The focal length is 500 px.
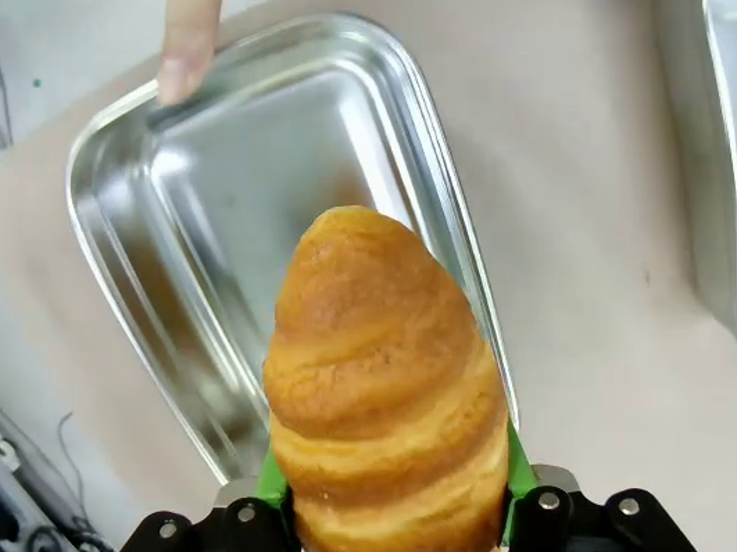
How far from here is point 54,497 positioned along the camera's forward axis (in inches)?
56.08

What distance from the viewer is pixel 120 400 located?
9.68 inches

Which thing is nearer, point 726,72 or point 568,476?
point 568,476

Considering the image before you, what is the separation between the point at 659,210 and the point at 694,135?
45 mm

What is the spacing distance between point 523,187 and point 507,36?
0.07m

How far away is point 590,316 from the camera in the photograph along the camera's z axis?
0.23 meters

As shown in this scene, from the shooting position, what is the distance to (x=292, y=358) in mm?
96

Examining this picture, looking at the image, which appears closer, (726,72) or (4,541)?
(726,72)

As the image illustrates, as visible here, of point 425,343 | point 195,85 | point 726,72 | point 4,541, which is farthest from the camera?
point 4,541

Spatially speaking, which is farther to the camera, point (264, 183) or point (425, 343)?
point (264, 183)

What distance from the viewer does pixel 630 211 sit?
0.21m

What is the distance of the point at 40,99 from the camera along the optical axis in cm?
100.5

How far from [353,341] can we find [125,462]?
0.792 feet

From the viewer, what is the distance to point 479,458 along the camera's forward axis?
0.10 metres

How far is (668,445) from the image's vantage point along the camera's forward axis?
267 millimetres

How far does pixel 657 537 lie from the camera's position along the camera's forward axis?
7.8cm

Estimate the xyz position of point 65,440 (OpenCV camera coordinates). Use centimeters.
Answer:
(-95.9, 50.9, 133.5)

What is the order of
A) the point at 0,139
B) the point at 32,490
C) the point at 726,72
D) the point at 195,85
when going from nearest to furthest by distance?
the point at 195,85, the point at 726,72, the point at 0,139, the point at 32,490

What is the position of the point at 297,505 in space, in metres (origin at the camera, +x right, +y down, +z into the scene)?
(-0.016, 0.051, 0.104)

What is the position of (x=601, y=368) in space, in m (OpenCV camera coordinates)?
(0.124, 0.047, 0.245)

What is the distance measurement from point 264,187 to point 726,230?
0.20 m

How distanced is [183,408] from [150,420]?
8.4 cm

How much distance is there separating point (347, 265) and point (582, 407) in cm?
21.3
